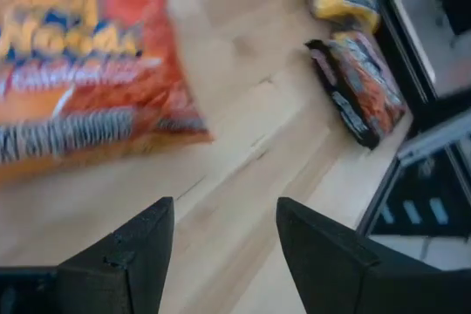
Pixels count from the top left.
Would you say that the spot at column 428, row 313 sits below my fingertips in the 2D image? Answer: yes
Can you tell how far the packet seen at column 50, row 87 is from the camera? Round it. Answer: approx. 12 centimetres
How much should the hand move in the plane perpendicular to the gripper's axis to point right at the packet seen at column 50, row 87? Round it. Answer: left 8 centimetres / up 4 centimetres
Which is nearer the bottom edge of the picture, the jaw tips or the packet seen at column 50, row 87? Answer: the jaw tips
